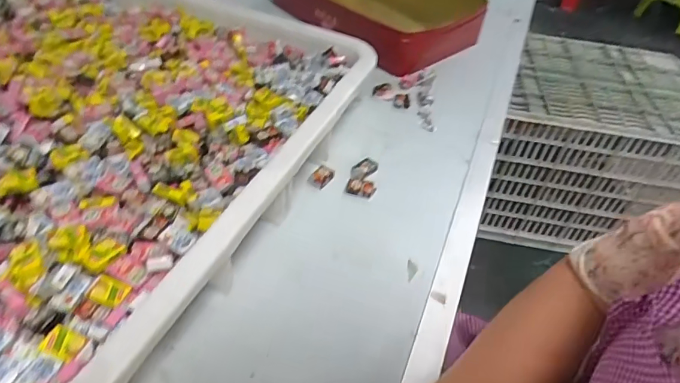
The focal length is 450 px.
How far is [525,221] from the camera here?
50.59 inches

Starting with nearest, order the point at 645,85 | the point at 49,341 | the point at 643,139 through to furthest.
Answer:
the point at 49,341 → the point at 643,139 → the point at 645,85

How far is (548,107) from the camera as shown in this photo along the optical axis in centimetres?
110.3

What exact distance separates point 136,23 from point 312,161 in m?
0.29

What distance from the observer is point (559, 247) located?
1.32 meters

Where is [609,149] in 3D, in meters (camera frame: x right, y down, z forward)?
(0.657, -0.101, 1.086)

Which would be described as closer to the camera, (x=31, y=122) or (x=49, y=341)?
(x=49, y=341)

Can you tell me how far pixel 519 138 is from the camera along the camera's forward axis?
3.619 feet

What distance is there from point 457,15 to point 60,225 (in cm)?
69.1

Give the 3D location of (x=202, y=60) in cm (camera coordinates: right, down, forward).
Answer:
(-15.3, -14.6, 49.8)

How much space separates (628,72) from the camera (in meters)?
1.27

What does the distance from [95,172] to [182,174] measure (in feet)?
0.23

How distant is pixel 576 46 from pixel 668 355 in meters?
1.41

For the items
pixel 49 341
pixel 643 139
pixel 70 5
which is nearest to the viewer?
pixel 49 341

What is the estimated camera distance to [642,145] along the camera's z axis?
106.5 centimetres

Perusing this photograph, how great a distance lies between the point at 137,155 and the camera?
395 mm

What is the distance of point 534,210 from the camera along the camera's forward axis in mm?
1250

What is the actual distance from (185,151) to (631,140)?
1.06 meters

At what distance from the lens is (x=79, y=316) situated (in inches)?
10.89

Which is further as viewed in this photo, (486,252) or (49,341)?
(486,252)

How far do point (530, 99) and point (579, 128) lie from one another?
0.457ft

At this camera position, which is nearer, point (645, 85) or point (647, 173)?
point (647, 173)

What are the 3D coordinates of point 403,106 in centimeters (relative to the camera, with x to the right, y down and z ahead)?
(8.0, -10.9, 56.8)
